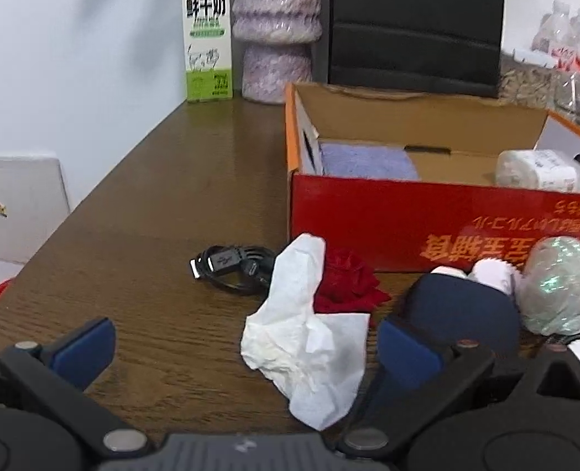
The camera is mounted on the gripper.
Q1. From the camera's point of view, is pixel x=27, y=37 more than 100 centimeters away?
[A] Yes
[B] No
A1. B

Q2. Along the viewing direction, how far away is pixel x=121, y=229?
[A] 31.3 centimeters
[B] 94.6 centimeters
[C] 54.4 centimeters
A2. A

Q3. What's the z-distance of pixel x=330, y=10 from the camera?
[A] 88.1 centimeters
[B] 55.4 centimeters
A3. B

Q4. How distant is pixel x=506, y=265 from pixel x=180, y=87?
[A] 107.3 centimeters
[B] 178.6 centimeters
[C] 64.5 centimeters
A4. C

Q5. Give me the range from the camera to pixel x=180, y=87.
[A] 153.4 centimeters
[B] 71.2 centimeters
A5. B

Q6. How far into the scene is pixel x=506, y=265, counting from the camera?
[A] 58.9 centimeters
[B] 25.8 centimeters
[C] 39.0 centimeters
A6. B

